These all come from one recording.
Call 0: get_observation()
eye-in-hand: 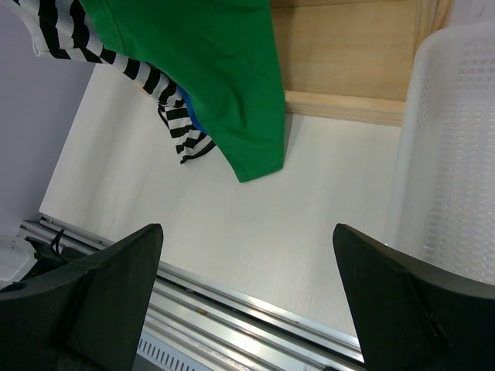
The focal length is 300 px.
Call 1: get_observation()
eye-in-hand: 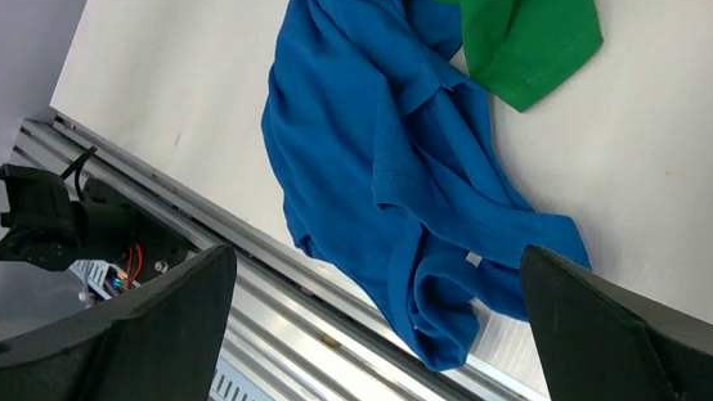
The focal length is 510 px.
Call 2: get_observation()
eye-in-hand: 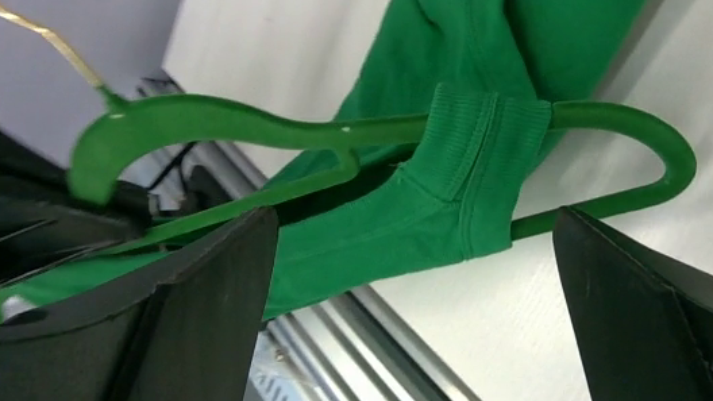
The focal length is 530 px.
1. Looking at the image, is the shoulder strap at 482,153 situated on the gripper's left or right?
Right.
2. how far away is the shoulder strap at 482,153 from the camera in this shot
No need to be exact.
21 cm.
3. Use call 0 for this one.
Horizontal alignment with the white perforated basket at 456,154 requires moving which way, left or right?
Right.
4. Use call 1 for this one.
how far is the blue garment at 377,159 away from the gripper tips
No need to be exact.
23 cm.
